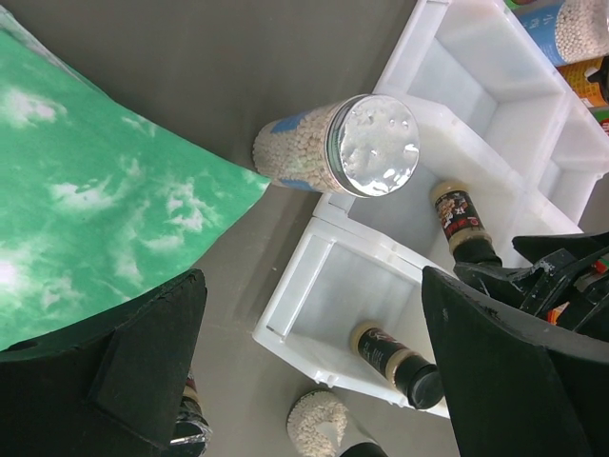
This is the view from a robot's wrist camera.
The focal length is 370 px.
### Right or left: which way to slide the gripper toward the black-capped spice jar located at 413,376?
right

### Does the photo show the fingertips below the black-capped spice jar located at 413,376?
no

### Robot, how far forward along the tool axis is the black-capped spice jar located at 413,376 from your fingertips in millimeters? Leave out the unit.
26

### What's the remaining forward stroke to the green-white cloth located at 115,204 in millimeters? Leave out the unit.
99

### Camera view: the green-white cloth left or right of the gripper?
left

